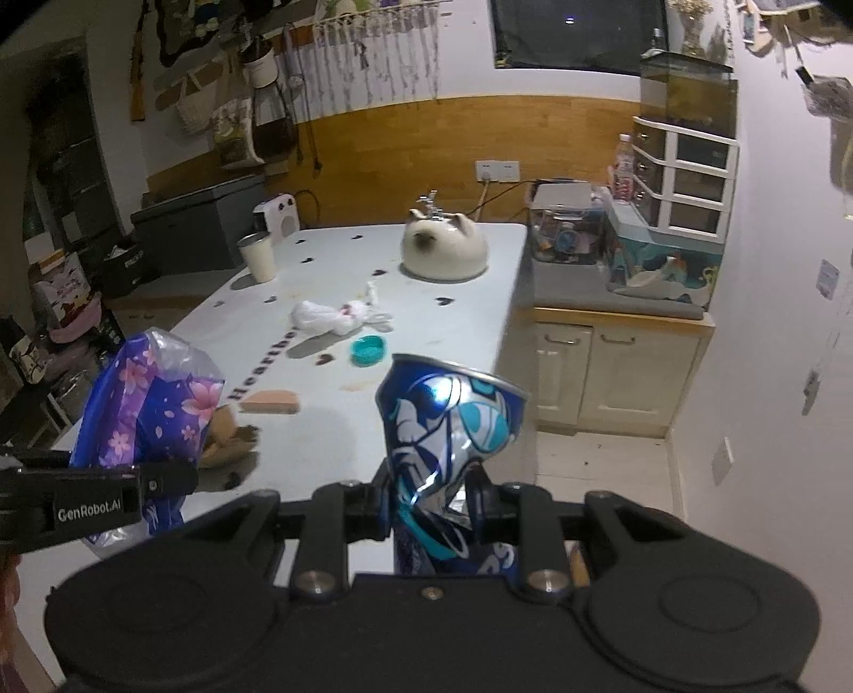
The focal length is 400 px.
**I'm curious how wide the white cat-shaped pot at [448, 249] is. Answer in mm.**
167 millimetres.

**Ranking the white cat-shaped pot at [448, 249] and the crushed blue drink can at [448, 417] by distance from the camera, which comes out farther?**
The white cat-shaped pot.

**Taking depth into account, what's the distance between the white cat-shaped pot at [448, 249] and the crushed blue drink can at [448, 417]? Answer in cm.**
62.7 centimetres.

